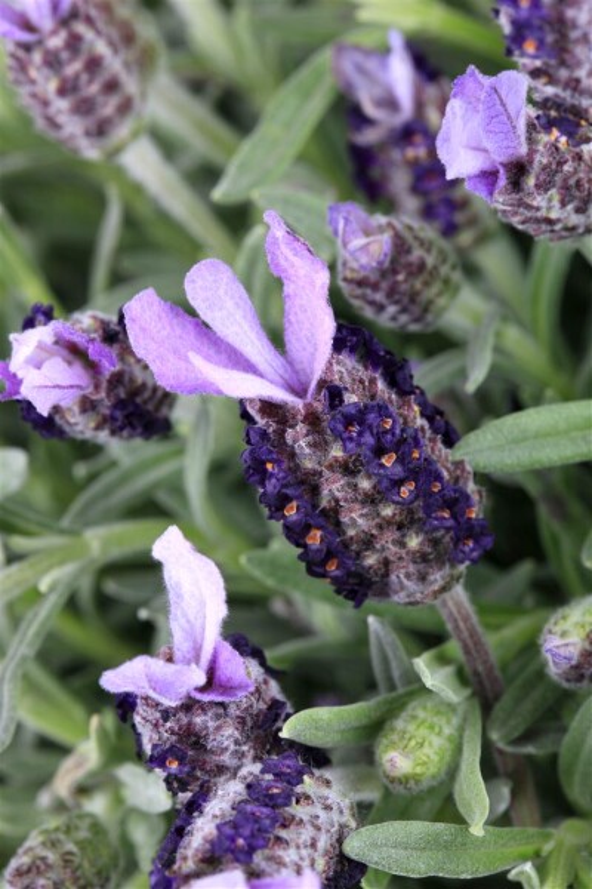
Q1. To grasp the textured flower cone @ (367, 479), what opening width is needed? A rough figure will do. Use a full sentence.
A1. The textured flower cone @ (367, 479) is roughly 2cm across.

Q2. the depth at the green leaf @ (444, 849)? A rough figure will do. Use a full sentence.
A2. Looking through the camera, the green leaf @ (444, 849) is about 19cm away.

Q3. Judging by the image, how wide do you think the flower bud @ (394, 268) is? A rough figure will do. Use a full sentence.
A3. The breadth of the flower bud @ (394, 268) is about 1cm.

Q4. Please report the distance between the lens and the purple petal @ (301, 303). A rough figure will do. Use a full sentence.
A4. Seen from the camera, the purple petal @ (301, 303) lies at a depth of 18cm.

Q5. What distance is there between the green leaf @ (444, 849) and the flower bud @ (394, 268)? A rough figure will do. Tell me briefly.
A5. Straight-line distance, the green leaf @ (444, 849) to the flower bud @ (394, 268): 6cm.

